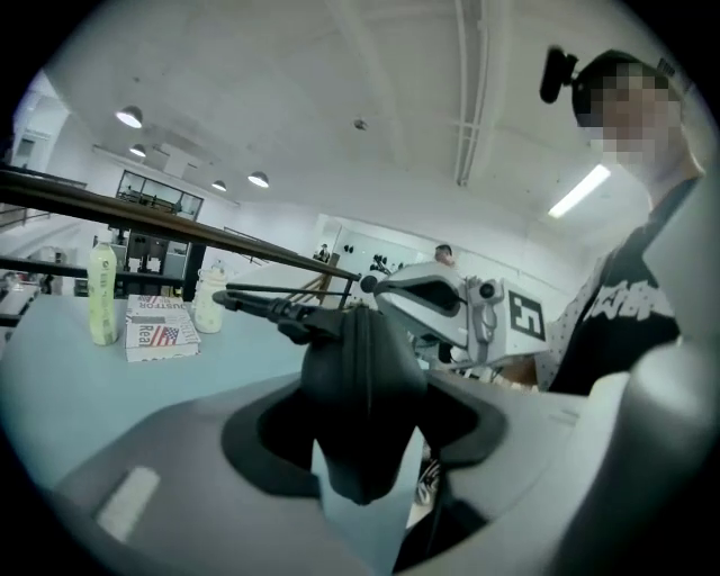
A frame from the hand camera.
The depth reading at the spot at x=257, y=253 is 2.4 feet.
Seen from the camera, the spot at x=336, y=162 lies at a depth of 12.4 feet.
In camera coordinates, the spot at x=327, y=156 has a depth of 12.2 feet.
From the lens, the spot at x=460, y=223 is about 9.7 feet away.
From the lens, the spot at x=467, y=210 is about 9.5 feet away.
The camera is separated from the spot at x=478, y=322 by 0.5 feet.
